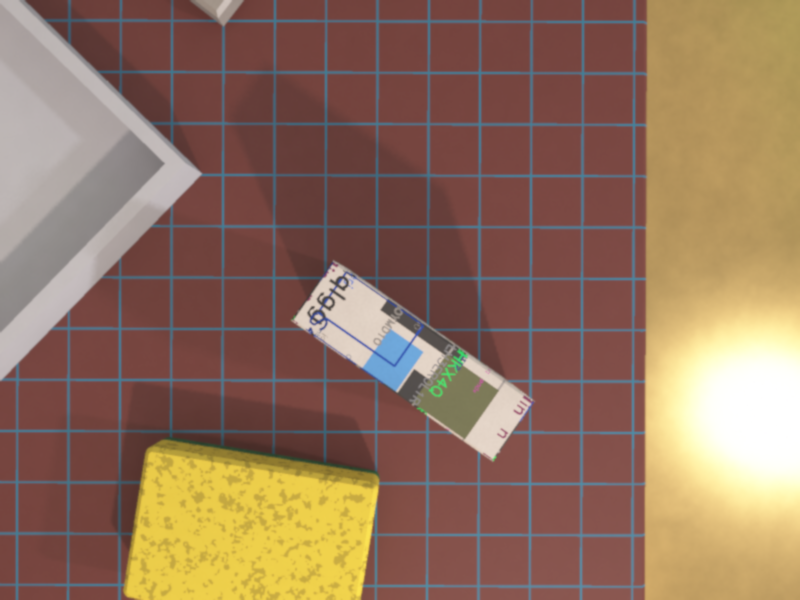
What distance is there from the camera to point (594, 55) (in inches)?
13.72

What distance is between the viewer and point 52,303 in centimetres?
32.5

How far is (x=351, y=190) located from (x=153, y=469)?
0.504ft

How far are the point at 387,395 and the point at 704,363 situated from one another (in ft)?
2.533

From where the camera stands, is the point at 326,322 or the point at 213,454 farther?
the point at 213,454

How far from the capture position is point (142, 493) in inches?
12.74

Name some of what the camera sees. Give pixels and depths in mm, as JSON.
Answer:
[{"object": "box", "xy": [413, 360], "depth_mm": 274}]

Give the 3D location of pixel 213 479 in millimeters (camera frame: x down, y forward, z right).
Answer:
(78, 324, -81)

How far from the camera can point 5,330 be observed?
12.69 inches

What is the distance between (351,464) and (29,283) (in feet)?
0.566

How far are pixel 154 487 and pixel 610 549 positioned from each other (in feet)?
0.692

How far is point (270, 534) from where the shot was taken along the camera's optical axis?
0.324 metres

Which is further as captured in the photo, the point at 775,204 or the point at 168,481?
the point at 775,204

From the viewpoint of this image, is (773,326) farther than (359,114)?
Yes

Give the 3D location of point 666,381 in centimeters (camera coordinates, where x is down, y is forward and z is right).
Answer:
(11.0, 99.8, 35.9)

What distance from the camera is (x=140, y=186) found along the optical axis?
13.61 inches

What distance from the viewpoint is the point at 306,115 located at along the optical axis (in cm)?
34.9

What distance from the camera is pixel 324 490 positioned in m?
0.323
